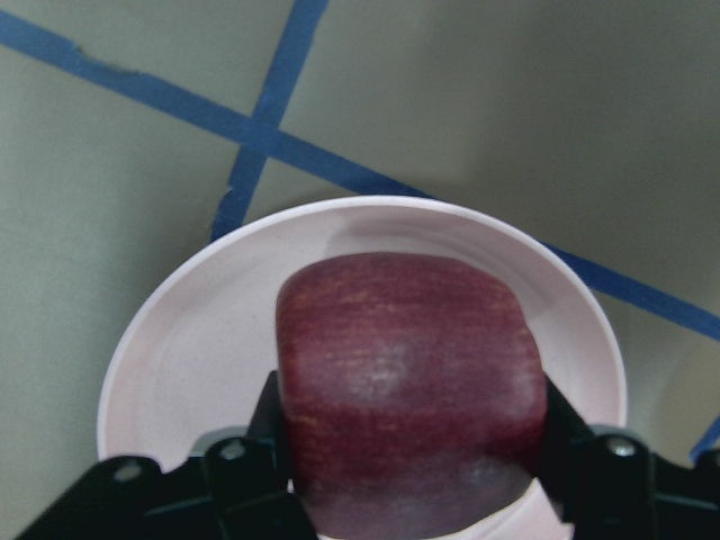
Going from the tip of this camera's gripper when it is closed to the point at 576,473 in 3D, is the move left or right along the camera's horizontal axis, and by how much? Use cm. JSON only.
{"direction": "right", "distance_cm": 3.2}

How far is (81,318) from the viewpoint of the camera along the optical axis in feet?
0.657

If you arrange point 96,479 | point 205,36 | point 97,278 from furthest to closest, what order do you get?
point 97,278 → point 205,36 → point 96,479

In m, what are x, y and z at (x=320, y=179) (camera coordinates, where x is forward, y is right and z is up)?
(0.188, -0.018, 0.032)

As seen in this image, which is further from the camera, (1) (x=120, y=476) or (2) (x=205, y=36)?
(2) (x=205, y=36)

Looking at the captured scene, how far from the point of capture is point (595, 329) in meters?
0.189

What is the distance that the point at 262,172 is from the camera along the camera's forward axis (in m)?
0.186

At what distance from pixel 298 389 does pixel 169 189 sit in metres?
0.101

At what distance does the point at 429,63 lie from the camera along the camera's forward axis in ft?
0.583

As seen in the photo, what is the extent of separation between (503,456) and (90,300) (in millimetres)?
159

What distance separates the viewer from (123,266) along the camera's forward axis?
0.194m

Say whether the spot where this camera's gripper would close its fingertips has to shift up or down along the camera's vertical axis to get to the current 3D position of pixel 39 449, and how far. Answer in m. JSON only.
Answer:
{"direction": "down", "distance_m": 0.037}

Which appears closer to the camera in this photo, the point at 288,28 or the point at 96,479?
the point at 96,479

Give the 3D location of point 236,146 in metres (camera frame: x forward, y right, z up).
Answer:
(0.182, -0.046, 0.042)

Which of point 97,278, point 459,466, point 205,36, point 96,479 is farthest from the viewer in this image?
point 97,278

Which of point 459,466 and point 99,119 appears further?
point 99,119

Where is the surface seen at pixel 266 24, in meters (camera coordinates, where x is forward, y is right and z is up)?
(0.170, -0.033, 0.079)

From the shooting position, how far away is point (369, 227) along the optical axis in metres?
0.180

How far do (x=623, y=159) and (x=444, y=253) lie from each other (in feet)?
0.248

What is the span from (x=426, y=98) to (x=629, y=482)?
13.3 cm

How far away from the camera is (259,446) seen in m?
0.110

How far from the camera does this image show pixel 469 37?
176mm

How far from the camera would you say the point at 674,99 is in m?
0.188

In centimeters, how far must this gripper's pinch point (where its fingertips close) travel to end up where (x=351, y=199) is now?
6.2

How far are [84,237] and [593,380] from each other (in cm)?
19.7

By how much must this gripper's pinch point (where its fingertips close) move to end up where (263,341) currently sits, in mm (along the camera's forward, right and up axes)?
(44, -52, 10)
